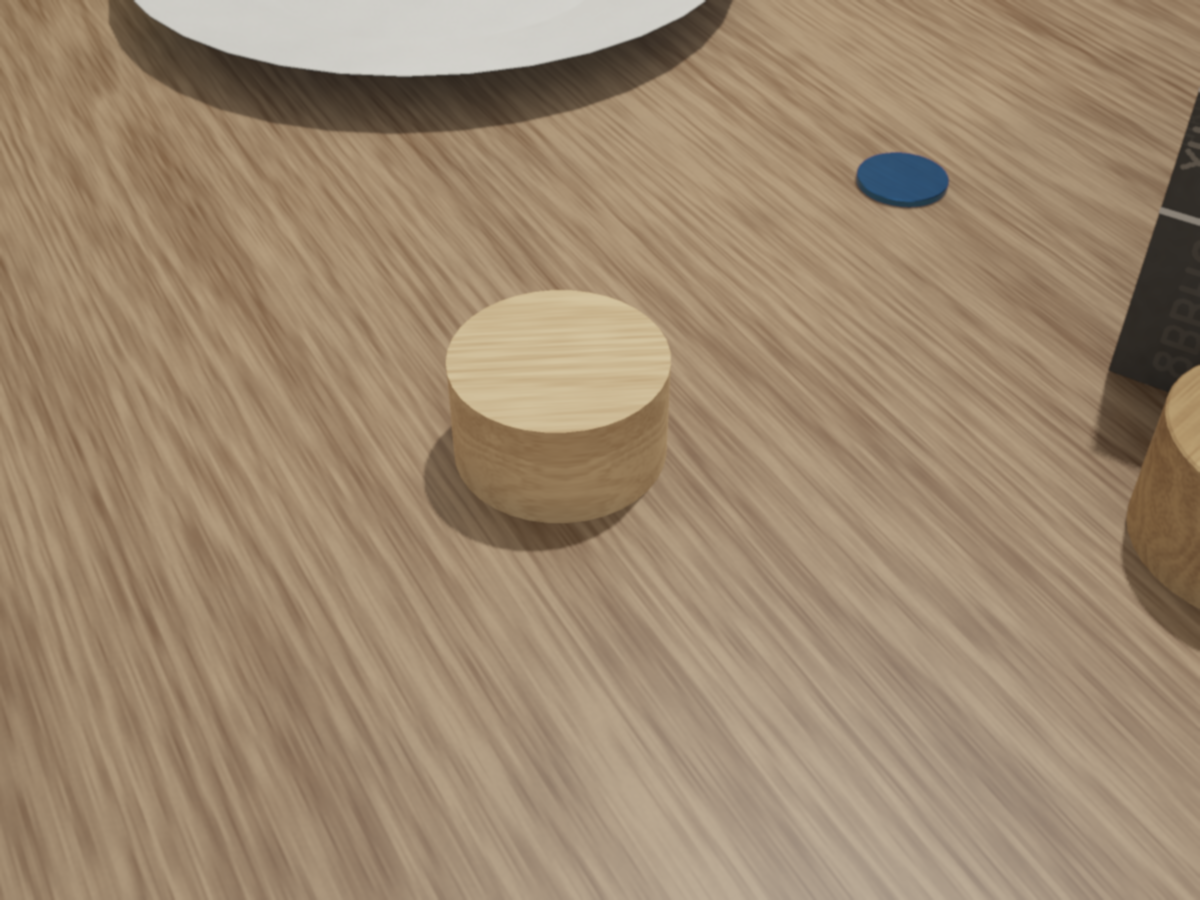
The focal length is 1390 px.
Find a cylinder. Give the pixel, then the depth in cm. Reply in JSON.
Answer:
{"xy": [559, 405], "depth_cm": 23.1}

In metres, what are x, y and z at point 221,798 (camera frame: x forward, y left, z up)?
(0.200, 0.054, -0.050)

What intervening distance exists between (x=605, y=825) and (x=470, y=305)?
0.125 m

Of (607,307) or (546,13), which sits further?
(546,13)

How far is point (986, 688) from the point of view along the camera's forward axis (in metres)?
0.215

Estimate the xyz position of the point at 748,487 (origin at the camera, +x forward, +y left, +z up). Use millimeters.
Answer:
(247, -26, -7)

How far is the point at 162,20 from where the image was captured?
349mm

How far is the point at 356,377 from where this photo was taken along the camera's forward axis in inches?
10.59

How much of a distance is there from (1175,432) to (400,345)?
14.3 cm

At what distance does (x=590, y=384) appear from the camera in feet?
0.771

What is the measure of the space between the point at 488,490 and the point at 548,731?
49 millimetres

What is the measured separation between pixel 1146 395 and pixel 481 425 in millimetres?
129

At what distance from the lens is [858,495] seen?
0.806ft

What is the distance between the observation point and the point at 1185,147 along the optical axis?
236 mm

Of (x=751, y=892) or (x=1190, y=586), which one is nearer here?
(x=751, y=892)

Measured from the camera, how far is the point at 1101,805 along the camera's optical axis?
199 mm

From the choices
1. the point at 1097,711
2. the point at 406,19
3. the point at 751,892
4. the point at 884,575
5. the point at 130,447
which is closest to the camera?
the point at 751,892

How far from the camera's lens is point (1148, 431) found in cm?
25.8
